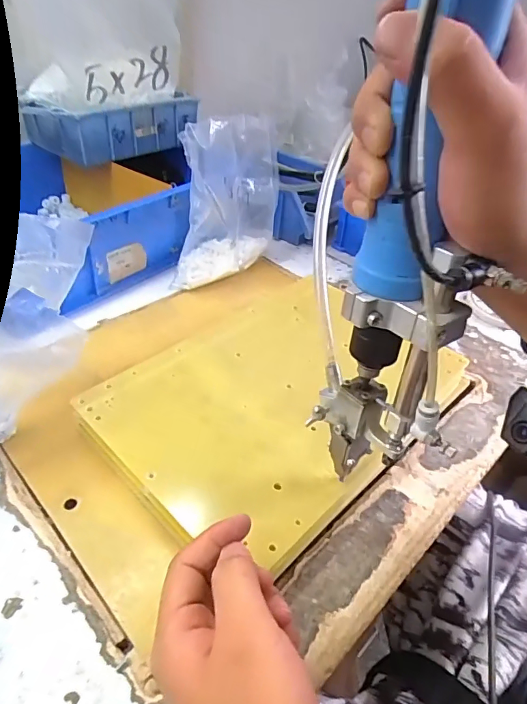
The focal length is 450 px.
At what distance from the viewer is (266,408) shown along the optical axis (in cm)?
36.2

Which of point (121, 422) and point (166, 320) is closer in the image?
point (121, 422)

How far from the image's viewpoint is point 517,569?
1.357ft

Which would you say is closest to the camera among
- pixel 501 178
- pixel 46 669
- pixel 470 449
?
pixel 501 178

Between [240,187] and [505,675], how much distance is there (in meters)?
0.509

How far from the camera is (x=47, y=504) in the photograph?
12.61 inches

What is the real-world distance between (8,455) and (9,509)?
0.049 metres

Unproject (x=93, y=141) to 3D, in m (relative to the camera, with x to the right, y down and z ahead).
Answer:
(-0.196, -0.243, 0.520)

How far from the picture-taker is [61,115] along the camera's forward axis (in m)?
0.494

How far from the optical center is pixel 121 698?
237 mm

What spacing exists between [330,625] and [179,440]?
0.507 ft

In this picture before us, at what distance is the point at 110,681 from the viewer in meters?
0.243

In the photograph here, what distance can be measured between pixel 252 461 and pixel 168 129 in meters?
0.470

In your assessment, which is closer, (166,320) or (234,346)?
(234,346)

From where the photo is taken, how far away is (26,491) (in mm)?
326

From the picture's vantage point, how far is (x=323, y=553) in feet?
1.002

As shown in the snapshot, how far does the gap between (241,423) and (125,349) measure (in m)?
0.171

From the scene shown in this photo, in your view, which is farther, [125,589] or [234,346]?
[234,346]

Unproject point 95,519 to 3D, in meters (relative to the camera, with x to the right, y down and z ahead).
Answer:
(-0.117, 0.117, 0.314)

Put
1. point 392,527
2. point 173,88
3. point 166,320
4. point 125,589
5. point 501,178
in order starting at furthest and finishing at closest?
point 173,88 → point 166,320 → point 392,527 → point 125,589 → point 501,178

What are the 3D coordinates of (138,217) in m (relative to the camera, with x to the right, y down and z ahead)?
(-0.137, -0.147, 0.493)

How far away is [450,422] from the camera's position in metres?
0.407

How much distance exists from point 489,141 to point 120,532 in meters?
0.305
